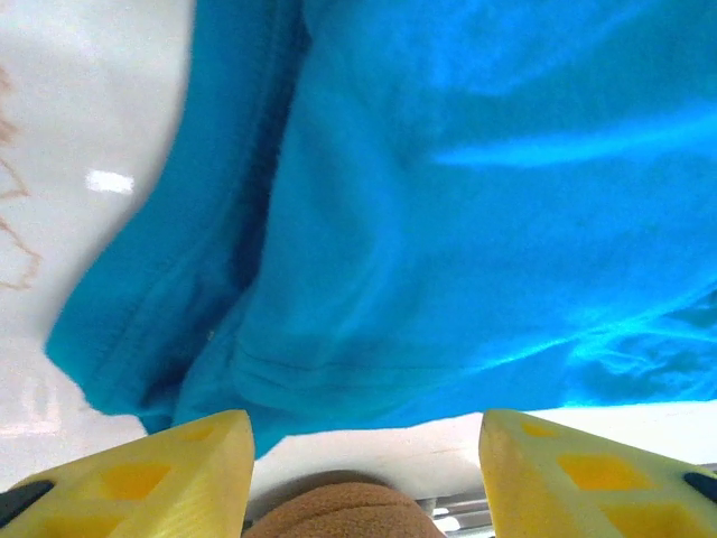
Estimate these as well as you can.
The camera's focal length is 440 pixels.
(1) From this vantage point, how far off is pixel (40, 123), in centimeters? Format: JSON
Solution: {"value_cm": 9.4}
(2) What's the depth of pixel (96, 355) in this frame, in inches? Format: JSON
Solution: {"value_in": 4.9}
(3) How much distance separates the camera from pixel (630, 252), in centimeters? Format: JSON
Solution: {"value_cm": 12.9}
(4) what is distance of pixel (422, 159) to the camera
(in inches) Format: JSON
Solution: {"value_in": 3.9}
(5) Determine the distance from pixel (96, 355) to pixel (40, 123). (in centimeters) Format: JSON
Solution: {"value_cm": 6.4}
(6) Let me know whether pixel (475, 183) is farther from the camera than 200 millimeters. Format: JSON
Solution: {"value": false}
